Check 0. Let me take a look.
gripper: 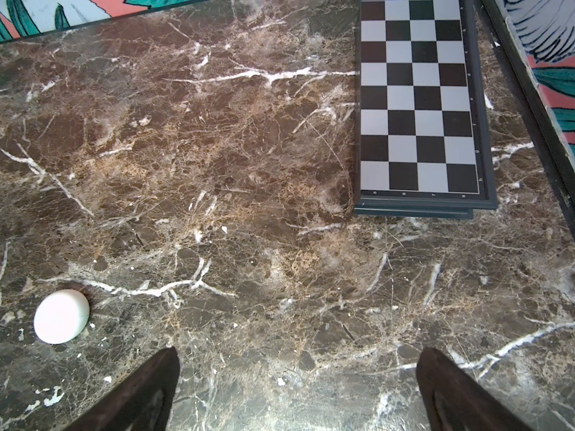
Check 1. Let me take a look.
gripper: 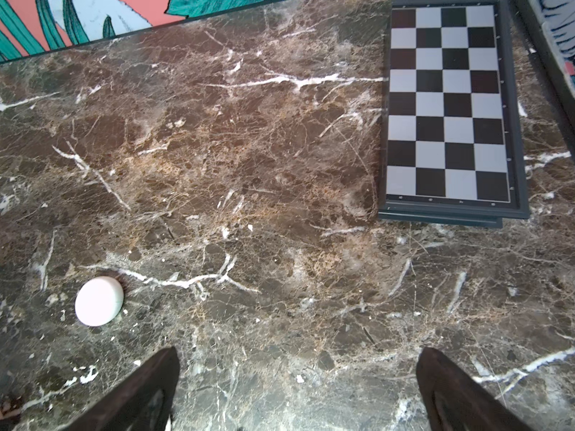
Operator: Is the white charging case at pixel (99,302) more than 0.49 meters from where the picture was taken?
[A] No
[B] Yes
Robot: A
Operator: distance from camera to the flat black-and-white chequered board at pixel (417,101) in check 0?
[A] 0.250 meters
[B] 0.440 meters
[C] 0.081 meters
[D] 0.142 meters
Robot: A
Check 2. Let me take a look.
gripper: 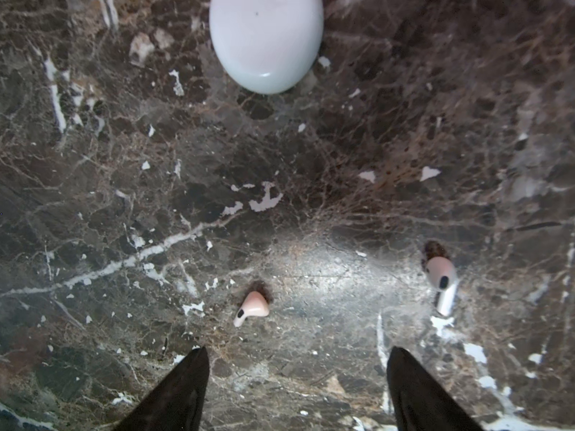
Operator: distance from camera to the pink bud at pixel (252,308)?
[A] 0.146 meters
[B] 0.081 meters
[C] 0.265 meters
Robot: A
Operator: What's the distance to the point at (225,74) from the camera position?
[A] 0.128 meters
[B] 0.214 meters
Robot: A
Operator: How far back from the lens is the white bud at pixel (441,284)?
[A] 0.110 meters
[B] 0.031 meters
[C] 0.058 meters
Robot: A
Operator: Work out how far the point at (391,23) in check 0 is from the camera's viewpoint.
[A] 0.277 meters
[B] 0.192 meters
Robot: A
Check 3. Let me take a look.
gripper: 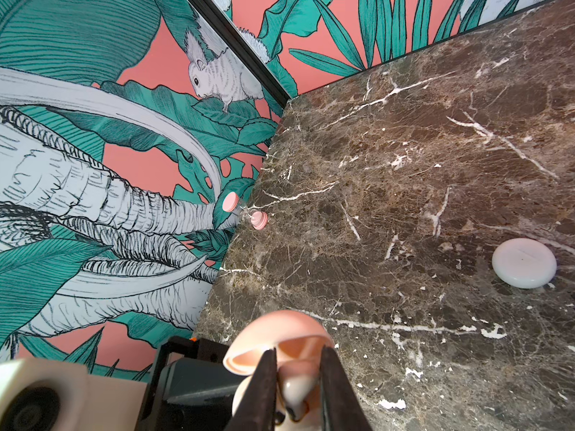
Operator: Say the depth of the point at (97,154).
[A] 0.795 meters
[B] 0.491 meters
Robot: B
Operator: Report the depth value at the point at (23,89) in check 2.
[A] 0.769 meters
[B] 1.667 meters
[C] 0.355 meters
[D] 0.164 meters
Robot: D
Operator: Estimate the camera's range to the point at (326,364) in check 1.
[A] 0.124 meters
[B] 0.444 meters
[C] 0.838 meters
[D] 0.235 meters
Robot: D
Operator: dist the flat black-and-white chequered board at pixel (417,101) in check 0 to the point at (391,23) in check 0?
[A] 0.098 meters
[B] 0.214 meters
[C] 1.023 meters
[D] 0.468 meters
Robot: A
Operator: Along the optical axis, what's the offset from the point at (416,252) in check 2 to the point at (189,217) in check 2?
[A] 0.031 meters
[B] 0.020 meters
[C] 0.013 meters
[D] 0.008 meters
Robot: A
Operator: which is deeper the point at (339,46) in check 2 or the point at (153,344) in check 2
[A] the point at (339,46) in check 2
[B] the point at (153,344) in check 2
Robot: B
